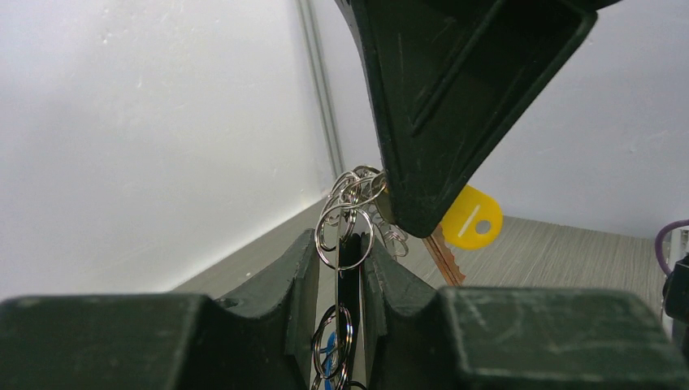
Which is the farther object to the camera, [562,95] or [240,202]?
[240,202]

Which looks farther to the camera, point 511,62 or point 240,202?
point 240,202

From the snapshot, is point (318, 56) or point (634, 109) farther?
point (318, 56)

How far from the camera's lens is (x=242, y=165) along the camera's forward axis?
802mm

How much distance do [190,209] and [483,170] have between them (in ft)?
2.01

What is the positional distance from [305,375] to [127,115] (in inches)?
26.20

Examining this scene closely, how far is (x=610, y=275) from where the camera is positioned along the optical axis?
19.81 inches

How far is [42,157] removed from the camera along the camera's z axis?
543mm

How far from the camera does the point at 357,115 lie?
0.89 m

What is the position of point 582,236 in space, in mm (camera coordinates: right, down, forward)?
(409, 68, 596)

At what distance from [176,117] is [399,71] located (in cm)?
68.2

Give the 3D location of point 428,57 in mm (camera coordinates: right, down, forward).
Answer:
(25, -41, 103)

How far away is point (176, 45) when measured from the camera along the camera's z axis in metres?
0.67

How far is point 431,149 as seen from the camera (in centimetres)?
11.1

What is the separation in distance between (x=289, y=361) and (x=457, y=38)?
9.8 cm

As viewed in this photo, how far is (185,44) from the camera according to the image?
675 millimetres

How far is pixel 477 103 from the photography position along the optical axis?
0.10 metres
